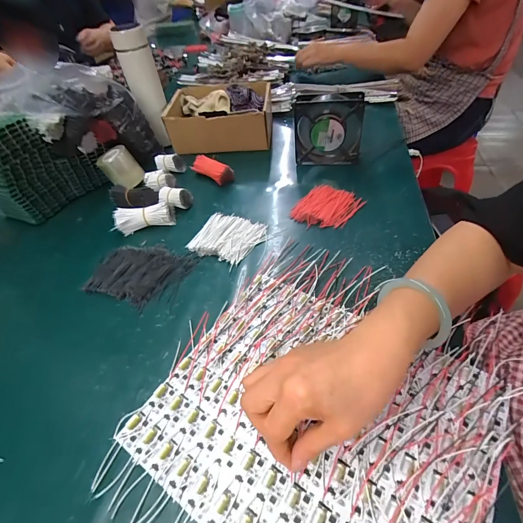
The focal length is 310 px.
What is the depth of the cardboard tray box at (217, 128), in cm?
69.8
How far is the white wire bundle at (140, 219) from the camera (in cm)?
50.6
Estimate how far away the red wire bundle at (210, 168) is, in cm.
59.6
